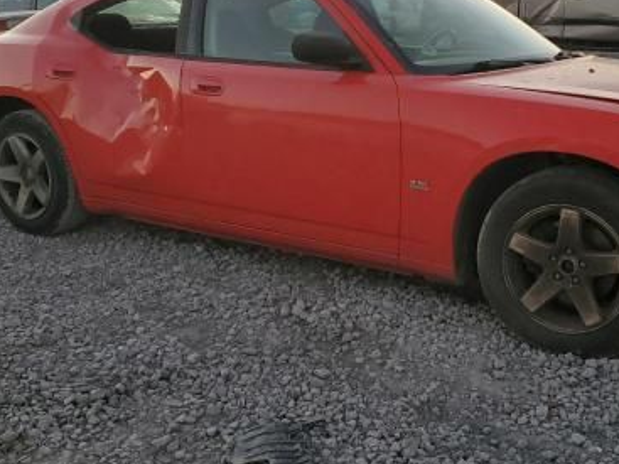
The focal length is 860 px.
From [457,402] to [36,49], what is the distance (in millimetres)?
3217

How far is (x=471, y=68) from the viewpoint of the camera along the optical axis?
12.3 ft

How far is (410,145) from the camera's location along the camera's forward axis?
140 inches

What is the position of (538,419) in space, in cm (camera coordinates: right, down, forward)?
(79, 65, 295)

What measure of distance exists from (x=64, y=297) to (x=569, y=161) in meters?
2.45

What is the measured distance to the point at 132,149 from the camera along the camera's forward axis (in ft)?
14.9

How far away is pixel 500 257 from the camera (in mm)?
3424

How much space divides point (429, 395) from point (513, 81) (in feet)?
4.45

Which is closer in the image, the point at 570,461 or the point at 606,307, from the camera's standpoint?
the point at 570,461

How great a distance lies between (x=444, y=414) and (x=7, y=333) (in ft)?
6.47

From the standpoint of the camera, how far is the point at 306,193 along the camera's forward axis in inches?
155

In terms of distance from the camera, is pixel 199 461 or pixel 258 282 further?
pixel 258 282

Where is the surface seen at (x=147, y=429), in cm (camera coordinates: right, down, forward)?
(-54, 67, 305)

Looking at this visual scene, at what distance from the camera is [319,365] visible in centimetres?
344

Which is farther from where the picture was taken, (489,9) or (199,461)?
(489,9)

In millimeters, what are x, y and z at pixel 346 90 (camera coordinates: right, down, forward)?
(162, -618, 3732)

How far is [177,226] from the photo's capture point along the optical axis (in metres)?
4.60

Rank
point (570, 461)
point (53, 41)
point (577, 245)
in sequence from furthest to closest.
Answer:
1. point (53, 41)
2. point (577, 245)
3. point (570, 461)

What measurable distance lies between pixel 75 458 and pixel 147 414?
0.31 metres

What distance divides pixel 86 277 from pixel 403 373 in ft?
6.32

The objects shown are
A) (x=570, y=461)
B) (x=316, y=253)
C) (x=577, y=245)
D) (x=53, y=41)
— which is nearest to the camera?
(x=570, y=461)

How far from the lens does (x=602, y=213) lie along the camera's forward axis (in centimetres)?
313

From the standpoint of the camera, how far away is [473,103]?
3421mm
